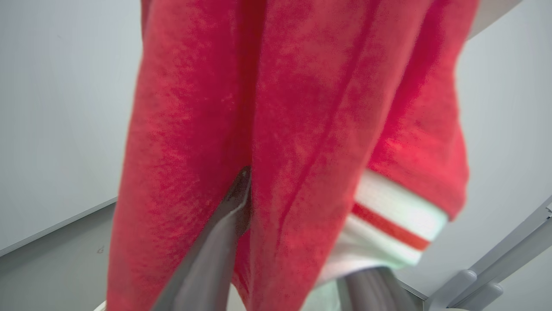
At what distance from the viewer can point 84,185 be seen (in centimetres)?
53.2

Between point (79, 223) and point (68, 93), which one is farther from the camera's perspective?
point (79, 223)

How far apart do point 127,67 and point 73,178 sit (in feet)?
0.991

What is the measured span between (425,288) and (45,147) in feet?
3.424

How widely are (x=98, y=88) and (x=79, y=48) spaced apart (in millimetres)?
89

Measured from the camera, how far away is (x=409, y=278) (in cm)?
63.2

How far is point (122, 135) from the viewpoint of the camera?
56.0 cm

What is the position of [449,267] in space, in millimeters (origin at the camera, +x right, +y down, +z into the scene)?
(481, 309, 564)

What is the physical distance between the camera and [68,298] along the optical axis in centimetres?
45.8

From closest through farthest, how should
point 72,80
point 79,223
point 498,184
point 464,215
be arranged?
point 72,80, point 498,184, point 464,215, point 79,223

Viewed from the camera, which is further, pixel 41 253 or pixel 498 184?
pixel 41 253

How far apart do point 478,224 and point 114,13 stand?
958mm

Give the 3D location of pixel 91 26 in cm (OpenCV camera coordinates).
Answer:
(-36.2, -25.4, 39.5)

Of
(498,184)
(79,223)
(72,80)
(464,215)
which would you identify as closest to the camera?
(72,80)

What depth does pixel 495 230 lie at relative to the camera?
48.7 centimetres

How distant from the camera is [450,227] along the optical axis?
534 mm

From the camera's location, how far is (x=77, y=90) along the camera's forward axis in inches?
16.79

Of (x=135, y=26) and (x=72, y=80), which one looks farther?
(x=135, y=26)

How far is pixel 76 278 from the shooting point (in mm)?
497

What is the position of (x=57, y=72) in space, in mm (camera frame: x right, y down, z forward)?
(-419, -160, 383)

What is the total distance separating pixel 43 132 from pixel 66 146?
0.055 meters

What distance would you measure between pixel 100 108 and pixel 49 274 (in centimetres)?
42.9

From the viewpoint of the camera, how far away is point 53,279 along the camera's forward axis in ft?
1.571
